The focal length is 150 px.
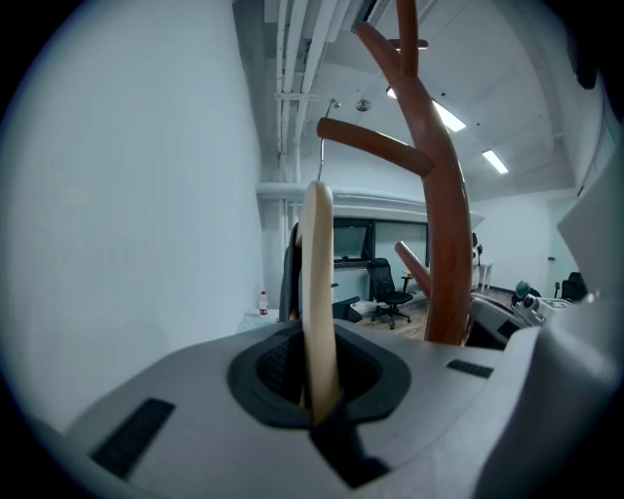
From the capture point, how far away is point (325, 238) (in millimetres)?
92

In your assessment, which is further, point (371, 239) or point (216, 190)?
point (371, 239)

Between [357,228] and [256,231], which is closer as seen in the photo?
[256,231]

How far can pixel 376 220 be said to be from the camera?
2.441 meters

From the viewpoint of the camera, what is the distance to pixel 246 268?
3.944 ft

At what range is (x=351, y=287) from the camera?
252.4 cm

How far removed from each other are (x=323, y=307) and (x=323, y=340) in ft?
0.066

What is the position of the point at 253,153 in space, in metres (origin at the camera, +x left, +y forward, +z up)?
(0.578, 1.265, 0.952)

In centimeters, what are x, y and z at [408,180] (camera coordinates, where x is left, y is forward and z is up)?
(-163.3, 211.0, 115.4)

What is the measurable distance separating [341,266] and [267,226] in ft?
4.453

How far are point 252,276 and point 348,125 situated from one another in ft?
4.831

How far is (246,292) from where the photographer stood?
1171 millimetres

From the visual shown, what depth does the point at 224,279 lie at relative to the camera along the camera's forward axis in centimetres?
78.2

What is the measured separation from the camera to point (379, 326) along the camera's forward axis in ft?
5.930

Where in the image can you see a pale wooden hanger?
[318, 283]

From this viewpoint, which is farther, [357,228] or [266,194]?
[357,228]

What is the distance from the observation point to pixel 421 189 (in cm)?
217.3

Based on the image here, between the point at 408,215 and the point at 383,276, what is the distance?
3.591ft
